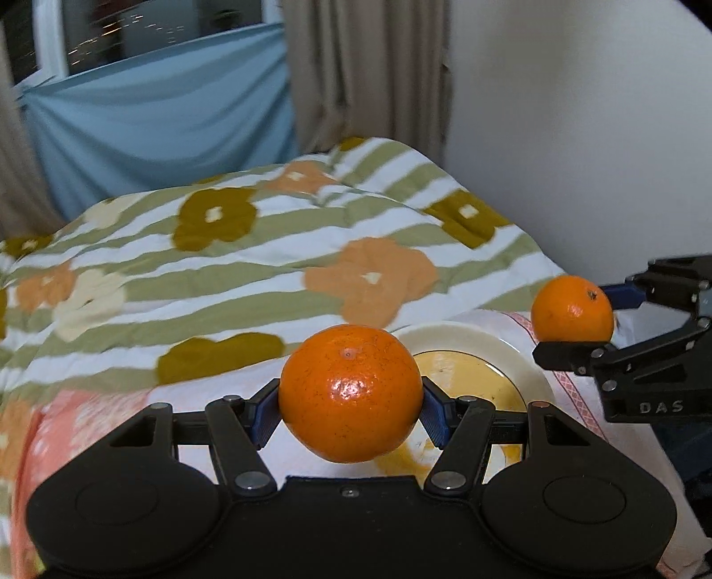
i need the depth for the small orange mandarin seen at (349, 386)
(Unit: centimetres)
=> 12 centimetres or so.
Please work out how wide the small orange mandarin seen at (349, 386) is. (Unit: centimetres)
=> Something like 6 centimetres.
